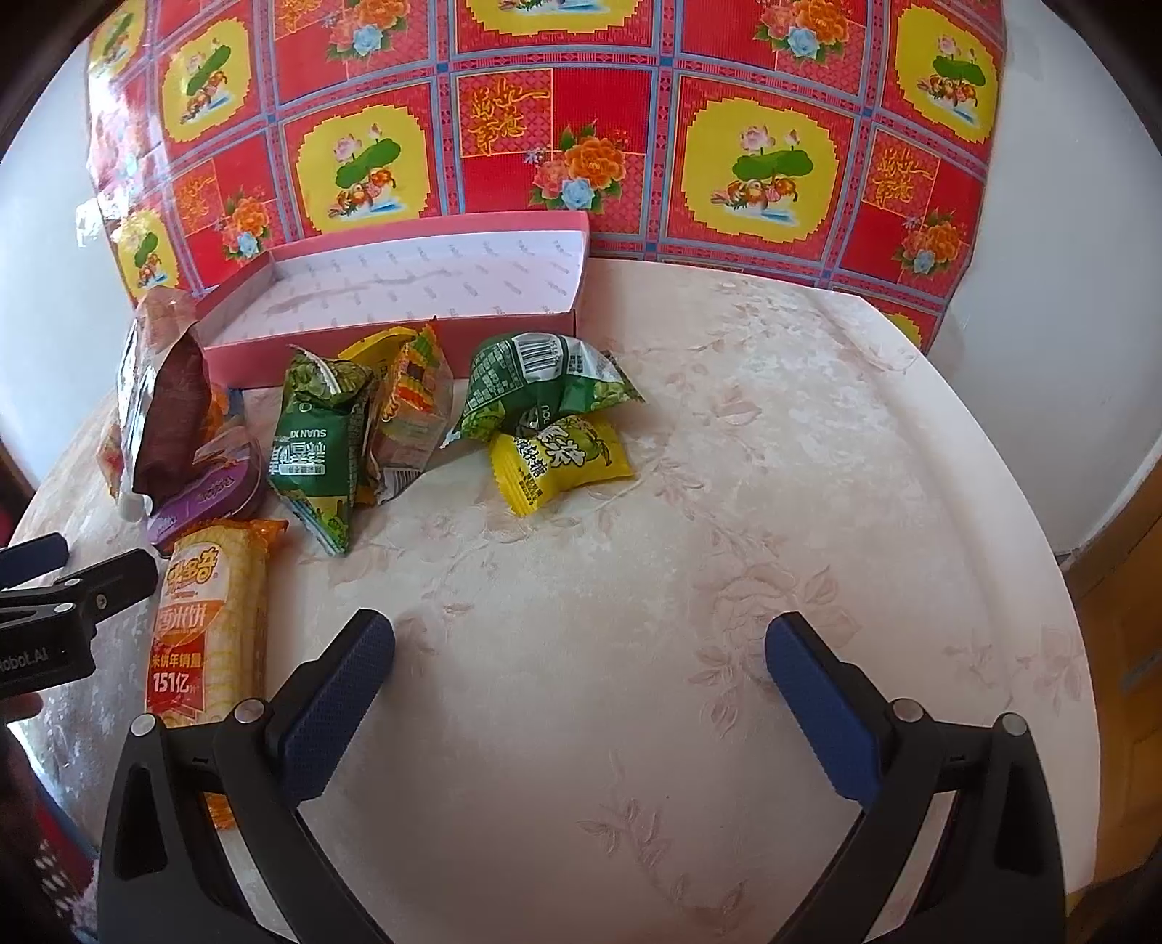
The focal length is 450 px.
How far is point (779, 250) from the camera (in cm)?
28.2
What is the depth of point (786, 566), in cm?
12.6
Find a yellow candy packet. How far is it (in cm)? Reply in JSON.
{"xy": [579, 450], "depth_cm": 13.5}
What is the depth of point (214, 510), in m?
0.116
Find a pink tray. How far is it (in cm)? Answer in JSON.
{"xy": [486, 273], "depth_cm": 26.5}
